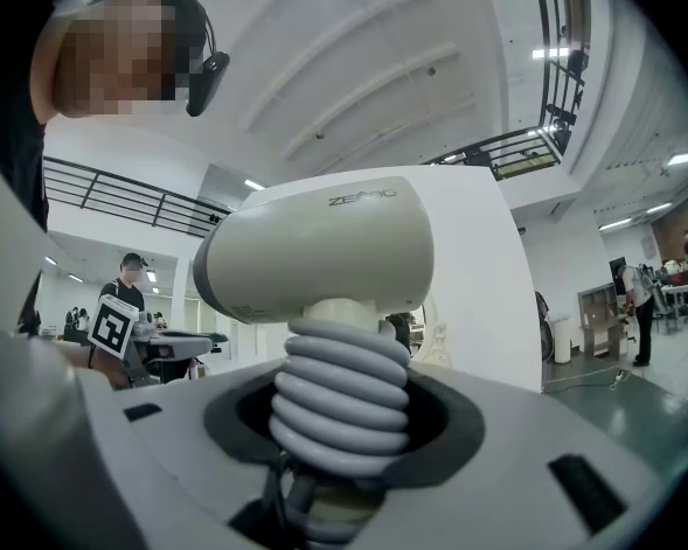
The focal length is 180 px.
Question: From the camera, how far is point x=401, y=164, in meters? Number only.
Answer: 5.126

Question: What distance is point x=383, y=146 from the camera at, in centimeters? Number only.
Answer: 454.1

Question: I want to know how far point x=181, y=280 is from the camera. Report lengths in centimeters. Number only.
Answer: 237.1

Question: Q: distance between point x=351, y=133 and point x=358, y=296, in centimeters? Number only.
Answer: 570.7

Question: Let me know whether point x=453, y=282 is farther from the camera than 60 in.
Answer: No.

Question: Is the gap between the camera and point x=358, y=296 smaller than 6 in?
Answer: Yes.

